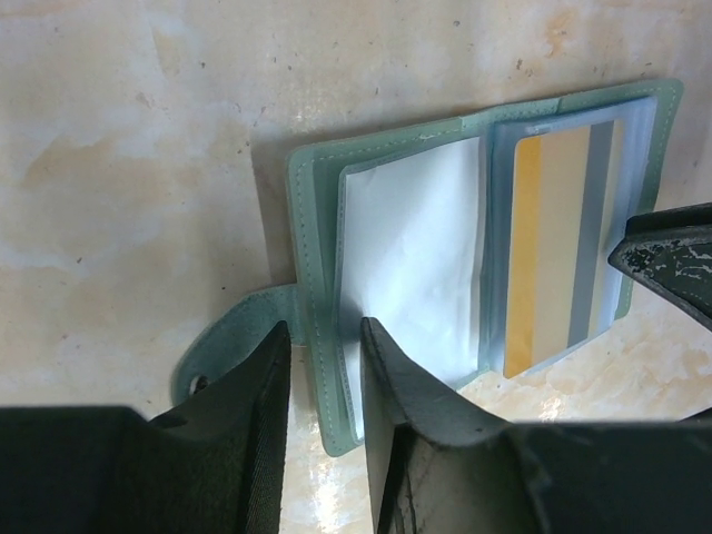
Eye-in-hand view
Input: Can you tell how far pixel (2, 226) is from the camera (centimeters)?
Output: 11cm
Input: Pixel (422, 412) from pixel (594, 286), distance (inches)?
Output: 6in
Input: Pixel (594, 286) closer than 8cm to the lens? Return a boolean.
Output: false
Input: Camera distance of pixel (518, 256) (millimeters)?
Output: 165mm
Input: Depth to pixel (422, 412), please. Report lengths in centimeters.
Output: 8cm
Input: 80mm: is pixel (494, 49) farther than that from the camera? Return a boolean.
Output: true
